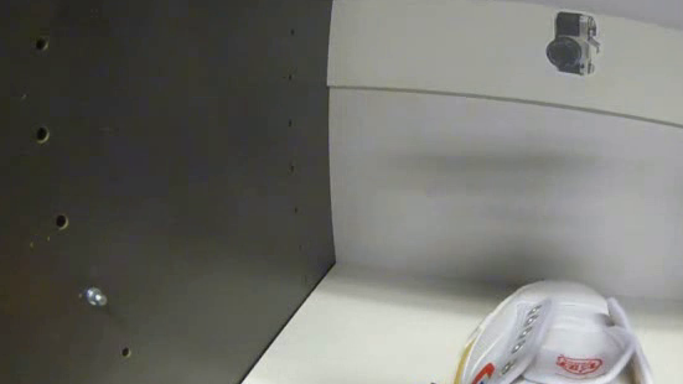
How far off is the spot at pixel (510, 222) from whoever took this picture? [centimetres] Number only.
26.9
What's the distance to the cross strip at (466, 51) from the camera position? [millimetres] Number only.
244
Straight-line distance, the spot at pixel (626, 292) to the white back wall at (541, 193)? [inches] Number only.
4.8
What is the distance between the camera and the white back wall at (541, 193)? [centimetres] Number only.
25.4
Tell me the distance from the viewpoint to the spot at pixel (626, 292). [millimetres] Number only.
249
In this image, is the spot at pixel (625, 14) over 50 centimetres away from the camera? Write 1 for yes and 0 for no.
0
